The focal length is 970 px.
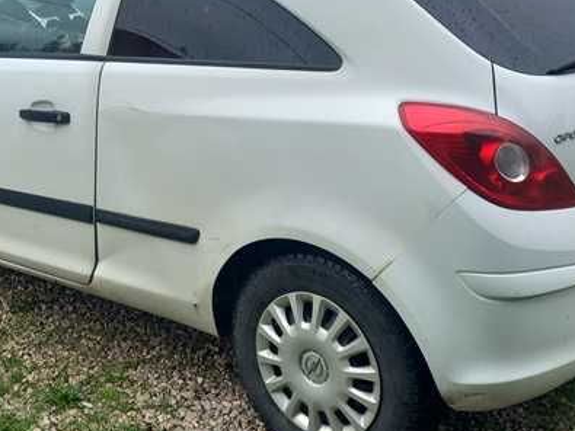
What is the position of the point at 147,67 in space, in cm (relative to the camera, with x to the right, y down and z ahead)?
(-45, -48, 308)

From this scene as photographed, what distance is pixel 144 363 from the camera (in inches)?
144

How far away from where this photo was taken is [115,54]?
316 cm

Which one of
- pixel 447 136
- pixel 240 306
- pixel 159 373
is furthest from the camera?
pixel 159 373

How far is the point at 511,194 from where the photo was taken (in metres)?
2.53

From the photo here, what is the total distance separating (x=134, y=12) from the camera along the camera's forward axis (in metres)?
3.15

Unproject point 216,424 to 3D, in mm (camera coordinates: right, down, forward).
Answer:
(-241, 694, 3268)

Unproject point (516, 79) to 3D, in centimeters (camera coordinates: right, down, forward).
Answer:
(61, -36, 257)

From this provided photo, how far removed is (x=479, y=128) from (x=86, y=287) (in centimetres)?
164

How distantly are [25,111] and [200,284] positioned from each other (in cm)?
91

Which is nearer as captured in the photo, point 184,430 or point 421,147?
point 421,147

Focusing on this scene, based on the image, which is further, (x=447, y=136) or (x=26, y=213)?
(x=26, y=213)

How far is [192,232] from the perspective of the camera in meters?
3.04

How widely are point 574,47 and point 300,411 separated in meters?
1.37

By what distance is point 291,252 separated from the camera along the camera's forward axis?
287cm

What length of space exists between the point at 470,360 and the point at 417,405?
0.77 feet

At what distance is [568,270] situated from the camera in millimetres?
2585

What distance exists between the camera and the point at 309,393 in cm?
296

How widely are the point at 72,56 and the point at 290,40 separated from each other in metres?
0.89

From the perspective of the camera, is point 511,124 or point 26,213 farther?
point 26,213

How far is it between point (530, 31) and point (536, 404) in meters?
1.33

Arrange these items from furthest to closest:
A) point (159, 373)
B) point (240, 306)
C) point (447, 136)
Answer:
1. point (159, 373)
2. point (240, 306)
3. point (447, 136)

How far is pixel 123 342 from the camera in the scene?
3815 millimetres
